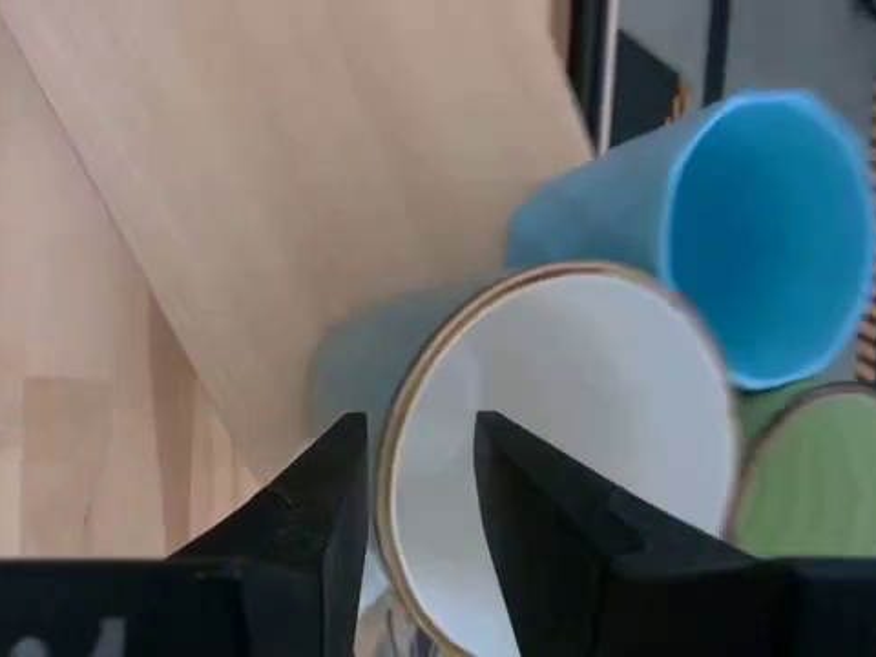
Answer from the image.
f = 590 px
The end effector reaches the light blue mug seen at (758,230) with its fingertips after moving 0.134 metres right, 0.014 metres up and 0.123 metres forward.
